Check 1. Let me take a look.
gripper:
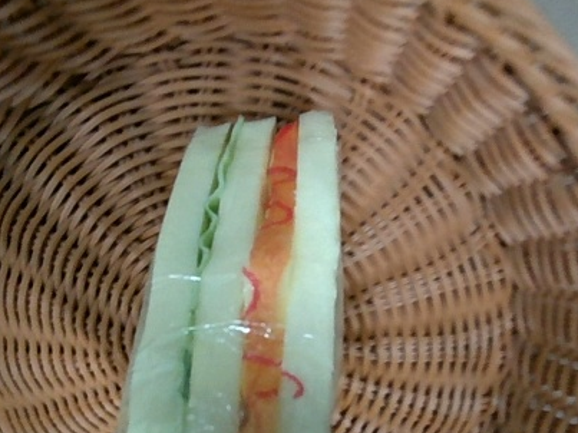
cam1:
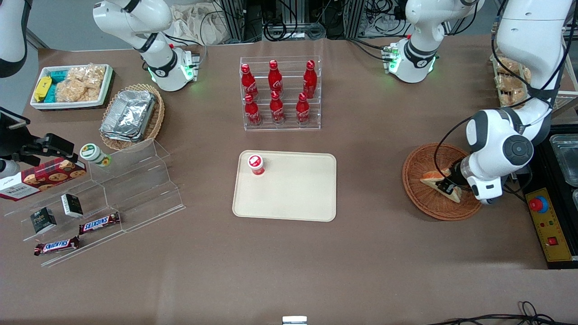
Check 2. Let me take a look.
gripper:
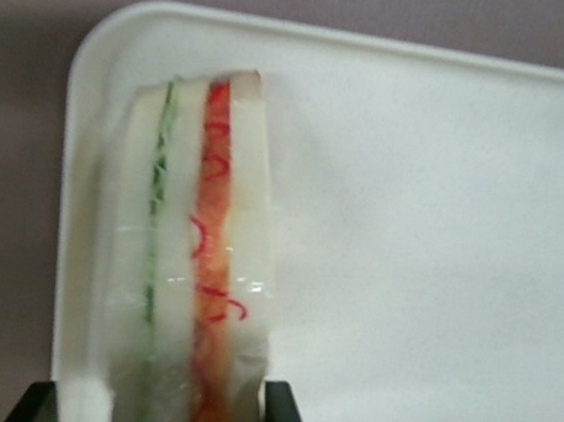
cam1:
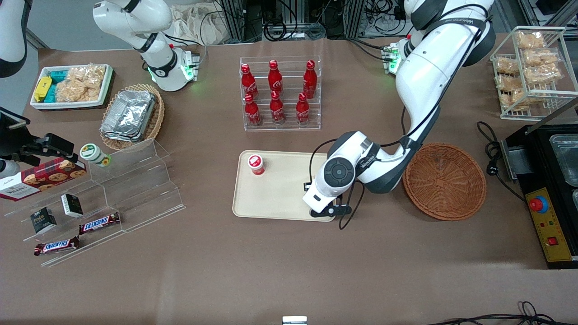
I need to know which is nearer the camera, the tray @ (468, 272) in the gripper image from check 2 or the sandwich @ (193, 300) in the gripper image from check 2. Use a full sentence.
Weighing the tray @ (468, 272) in the gripper image from check 2 against the sandwich @ (193, 300) in the gripper image from check 2 for camera distance, the nearer is the sandwich.

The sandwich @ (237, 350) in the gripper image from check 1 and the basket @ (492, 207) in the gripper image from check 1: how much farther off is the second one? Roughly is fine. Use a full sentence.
Relative to the camera, the basket @ (492, 207) in the gripper image from check 1 is deeper than the sandwich @ (237, 350) in the gripper image from check 1 by 68 mm.

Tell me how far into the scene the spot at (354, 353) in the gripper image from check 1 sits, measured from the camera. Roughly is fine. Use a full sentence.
From the lens, the spot at (354, 353) in the gripper image from check 1 is about 218 mm away.

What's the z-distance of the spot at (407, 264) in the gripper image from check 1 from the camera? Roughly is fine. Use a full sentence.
Along the camera's viewing axis, the spot at (407, 264) in the gripper image from check 1 is 209 mm out.

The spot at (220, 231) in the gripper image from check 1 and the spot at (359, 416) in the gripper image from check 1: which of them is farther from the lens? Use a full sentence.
As for the spot at (220, 231) in the gripper image from check 1 and the spot at (359, 416) in the gripper image from check 1, the farther away is the spot at (359, 416) in the gripper image from check 1.

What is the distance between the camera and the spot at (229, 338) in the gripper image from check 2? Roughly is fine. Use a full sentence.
The photo places the spot at (229, 338) in the gripper image from check 2 at a depth of 137 mm.

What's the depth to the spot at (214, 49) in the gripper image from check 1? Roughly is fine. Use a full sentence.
The camera is separated from the spot at (214, 49) in the gripper image from check 1 by 192 mm.

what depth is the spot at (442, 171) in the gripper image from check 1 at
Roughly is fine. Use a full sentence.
Measured from the camera, the spot at (442, 171) in the gripper image from check 1 is 197 mm away.

